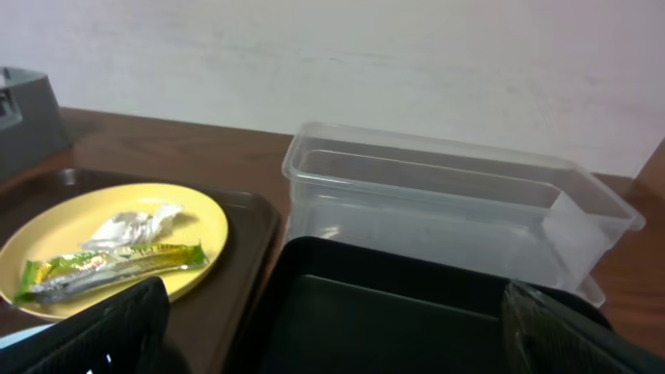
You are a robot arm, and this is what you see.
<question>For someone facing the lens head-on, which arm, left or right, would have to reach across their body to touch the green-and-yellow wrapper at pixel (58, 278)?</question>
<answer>left</answer>
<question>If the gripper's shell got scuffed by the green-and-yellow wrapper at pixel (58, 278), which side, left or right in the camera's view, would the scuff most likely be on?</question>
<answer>left</answer>
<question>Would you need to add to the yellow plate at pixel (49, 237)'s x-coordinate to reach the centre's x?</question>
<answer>yes</answer>
